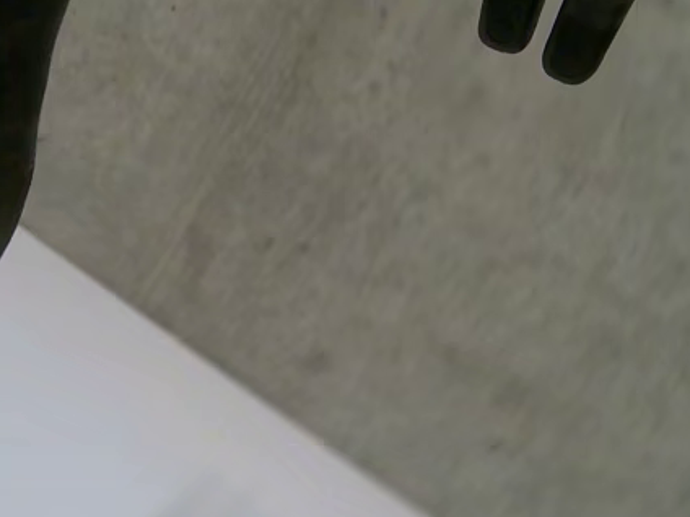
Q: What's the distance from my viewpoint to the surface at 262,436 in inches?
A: 25.7 inches
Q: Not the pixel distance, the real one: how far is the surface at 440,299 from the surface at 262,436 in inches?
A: 8.8 inches
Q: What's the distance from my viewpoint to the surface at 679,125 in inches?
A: 23.8 inches
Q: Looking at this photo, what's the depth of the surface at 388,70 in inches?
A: 25.5 inches
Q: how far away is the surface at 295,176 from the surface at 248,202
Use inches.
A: 2.3 inches
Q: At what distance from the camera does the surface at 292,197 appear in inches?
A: 26.8 inches
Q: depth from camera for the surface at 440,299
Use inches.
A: 26.1 inches
